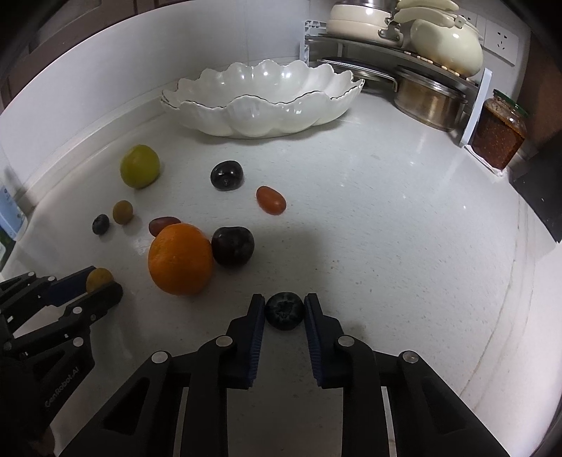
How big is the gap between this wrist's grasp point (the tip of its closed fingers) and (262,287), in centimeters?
1.7

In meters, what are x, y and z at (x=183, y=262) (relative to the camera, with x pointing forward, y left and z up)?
(0.108, 0.055, -0.011)

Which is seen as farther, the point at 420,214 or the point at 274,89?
the point at 274,89

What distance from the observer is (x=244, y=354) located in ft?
0.236

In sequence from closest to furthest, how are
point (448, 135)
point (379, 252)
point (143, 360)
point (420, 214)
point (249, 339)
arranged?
point (249, 339), point (143, 360), point (379, 252), point (420, 214), point (448, 135)

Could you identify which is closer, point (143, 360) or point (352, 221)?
point (143, 360)

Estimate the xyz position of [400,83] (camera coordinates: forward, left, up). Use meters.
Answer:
(0.290, -0.225, 0.307)

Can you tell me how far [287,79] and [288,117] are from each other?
22.2 centimetres

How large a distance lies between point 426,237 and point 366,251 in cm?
6.4

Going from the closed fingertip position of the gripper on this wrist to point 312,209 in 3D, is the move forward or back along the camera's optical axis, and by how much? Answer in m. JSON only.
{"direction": "forward", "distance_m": 0.044}

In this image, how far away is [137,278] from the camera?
13.7cm

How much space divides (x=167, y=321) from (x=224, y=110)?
18.0cm

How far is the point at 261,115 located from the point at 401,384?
21.5cm

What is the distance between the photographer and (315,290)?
5.26 inches

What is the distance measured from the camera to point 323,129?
0.256 meters

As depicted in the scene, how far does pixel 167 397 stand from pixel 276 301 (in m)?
0.076

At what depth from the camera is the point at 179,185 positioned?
19.5 cm

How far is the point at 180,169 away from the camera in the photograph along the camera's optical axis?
212 mm

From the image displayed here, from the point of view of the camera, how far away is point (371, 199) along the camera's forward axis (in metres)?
0.180

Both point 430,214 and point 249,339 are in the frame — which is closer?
point 249,339

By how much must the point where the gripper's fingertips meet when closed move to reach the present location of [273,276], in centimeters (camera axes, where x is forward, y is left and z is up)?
(1.0, 0.8, 1.3)

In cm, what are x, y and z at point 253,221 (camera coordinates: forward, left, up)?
(16.6, 2.4, 1.5)

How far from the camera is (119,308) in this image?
4.80 inches

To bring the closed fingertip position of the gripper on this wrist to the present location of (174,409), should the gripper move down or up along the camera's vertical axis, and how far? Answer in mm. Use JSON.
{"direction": "down", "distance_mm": 18}

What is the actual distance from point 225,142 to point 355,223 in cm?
18.5

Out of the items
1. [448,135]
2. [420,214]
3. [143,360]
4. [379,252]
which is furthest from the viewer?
[448,135]

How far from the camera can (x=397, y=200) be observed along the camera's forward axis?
0.180m
